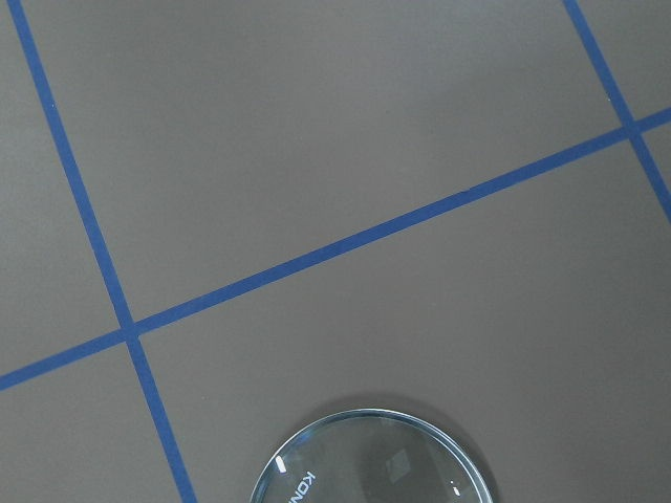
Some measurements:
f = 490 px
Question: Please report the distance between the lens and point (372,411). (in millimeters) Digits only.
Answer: 341

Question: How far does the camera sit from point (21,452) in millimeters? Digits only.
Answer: 350

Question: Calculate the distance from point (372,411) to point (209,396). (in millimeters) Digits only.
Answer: 118

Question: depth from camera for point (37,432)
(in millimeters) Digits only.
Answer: 351

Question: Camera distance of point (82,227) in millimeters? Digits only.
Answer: 363

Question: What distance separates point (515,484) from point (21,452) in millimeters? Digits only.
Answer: 353

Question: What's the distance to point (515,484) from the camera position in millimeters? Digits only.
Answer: 339

